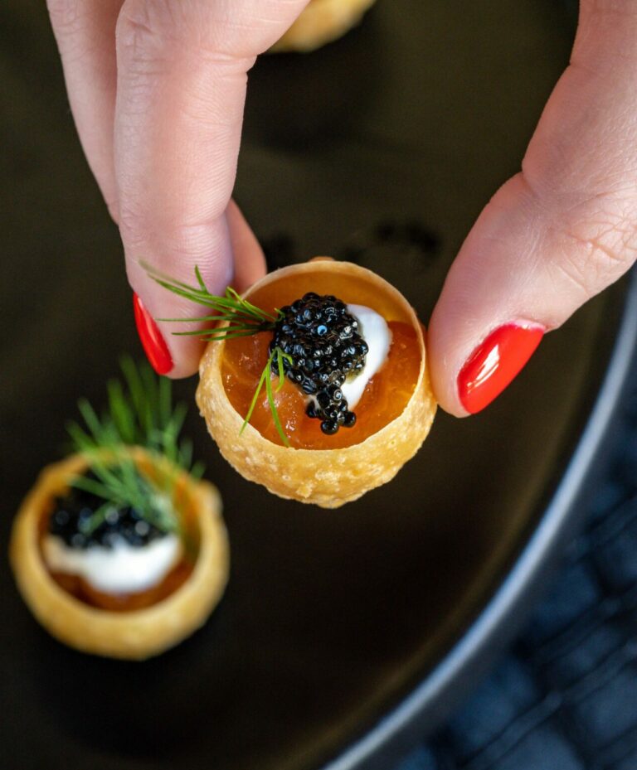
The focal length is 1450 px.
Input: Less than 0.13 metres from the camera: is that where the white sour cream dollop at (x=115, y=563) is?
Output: no
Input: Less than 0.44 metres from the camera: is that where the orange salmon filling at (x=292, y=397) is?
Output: yes
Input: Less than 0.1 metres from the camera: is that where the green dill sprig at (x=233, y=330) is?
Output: no
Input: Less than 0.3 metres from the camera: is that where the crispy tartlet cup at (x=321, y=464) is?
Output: yes
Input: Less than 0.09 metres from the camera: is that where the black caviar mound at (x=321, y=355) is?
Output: no
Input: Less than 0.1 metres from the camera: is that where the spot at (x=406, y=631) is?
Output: no
